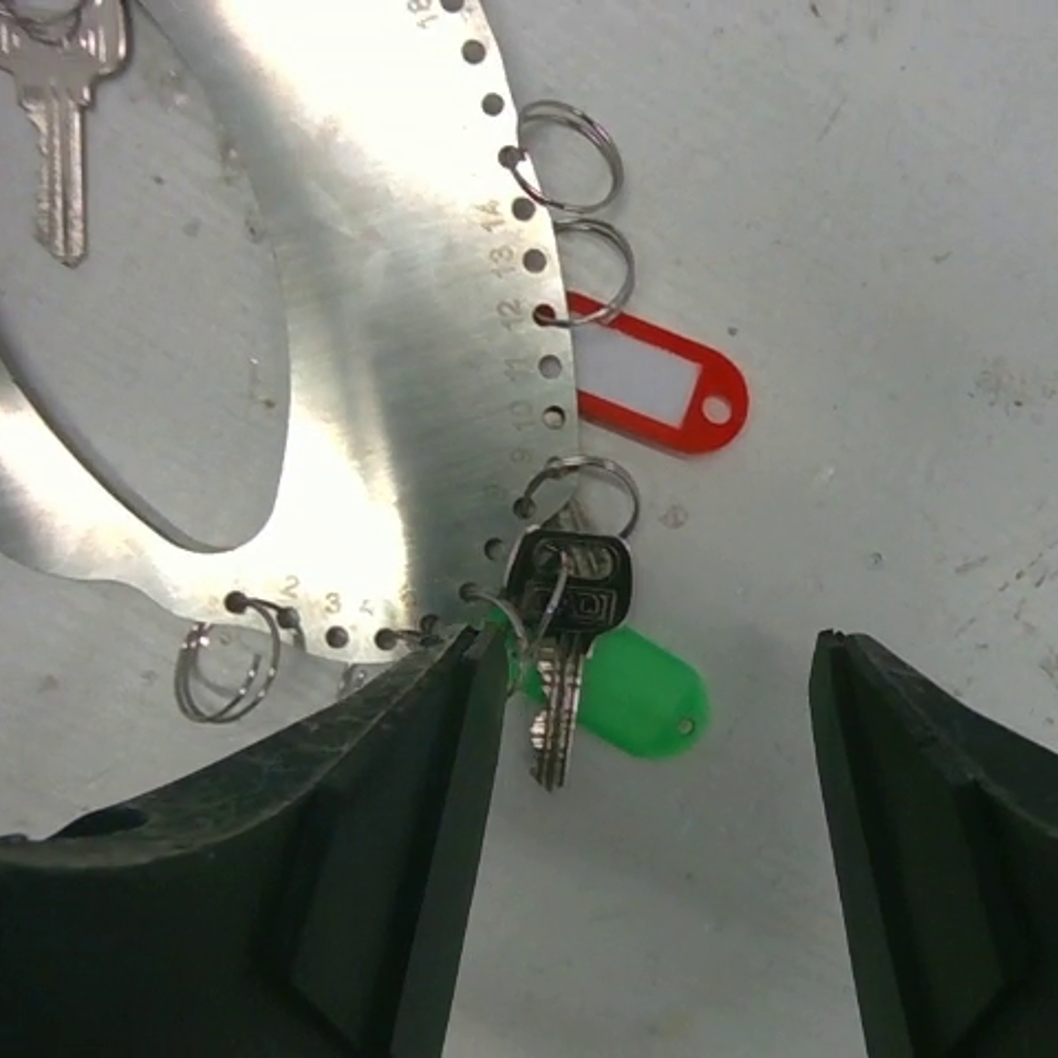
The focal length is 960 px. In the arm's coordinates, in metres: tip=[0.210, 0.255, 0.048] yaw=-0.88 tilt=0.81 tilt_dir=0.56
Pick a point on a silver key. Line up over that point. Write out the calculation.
Silver key: pixel (60, 54)
Going straight down, the gripper lands at: (629, 603)
Gap right in the image ≈ -0.103 m
Gap up in the image ≈ 0.102 m
Image right, in the arm's axes = (cos(yaw), sin(yaw)) = (cos(-0.88), sin(-0.88)) = (0.637, -0.771)
Image up, in the arm's axes = (-sin(yaw), cos(yaw)) = (0.771, 0.637)
Move = gap right × image right + gap up × image up = -0.103 × (0.637, -0.771) + 0.102 × (0.771, 0.637) = (0.013, 0.144) m
New position = tip + move = (0.210, 0.255) + (0.013, 0.144) = (0.223, 0.399) m
Length of the move = √(0.013² + 0.144²) = 0.145 m
Lined up before the move (within 0.02 m)? 0.145 ≥ 0.02, so no
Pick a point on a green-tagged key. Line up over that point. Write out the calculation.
Green-tagged key: pixel (644, 710)
Going straight down, the gripper lands at: (629, 603)
Gap right in the image ≈ 0.003 m
Gap up in the image ≈ -0.022 m
Image right, in the arm's axes = (cos(yaw), sin(yaw)) = (cos(-0.88), sin(-0.88)) = (0.637, -0.771)
Image up, in the arm's axes = (-sin(yaw), cos(yaw)) = (0.771, 0.637)
Move = gap right × image right + gap up × image up = 0.003 × (0.637, -0.771) + (-0.022) × (0.771, 0.637) = (-0.015, -0.016) m
New position = tip + move = (0.210, 0.255) + (-0.015, -0.016) = (0.195, 0.239) m
Length of the move = √((-0.015)² + (-0.016)²) = 0.022 m
Lined up before the move (within 0.02 m)? 0.022 ≥ 0.02, so no
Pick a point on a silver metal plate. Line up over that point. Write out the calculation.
Silver metal plate: pixel (360, 98)
Going straight down, the gripper lands at: (629, 603)
Gap right in the image ≈ -0.050 m
Gap up in the image ≈ 0.096 m
Image right, in the arm's axes = (cos(yaw), sin(yaw)) = (cos(-0.88), sin(-0.88)) = (0.637, -0.771)
Image up, in the arm's axes = (-sin(yaw), cos(yaw)) = (0.771, 0.637)
Move = gap right × image right + gap up × image up = -0.050 × (0.637, -0.771) + 0.096 × (0.771, 0.637) = (0.042, 0.100) m
New position = tip + move = (0.210, 0.255) + (0.042, 0.100) = (0.252, 0.355) m
Length of the move = √(0.042² + 0.100²) = 0.108 m
Lined up before the move (within 0.02 m)? 0.108 ≥ 0.02, so no
